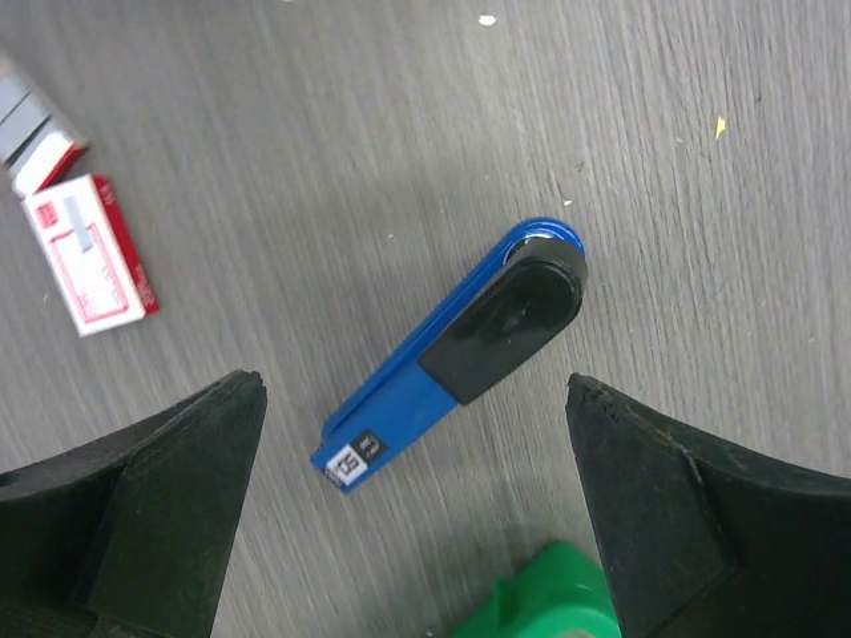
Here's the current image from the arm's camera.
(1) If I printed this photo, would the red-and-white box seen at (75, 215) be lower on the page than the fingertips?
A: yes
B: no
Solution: B
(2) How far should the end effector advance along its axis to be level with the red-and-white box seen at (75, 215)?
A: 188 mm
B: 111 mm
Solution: B
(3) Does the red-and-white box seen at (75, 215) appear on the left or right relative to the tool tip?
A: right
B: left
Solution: B
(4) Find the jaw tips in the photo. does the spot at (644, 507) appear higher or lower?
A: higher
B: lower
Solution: B
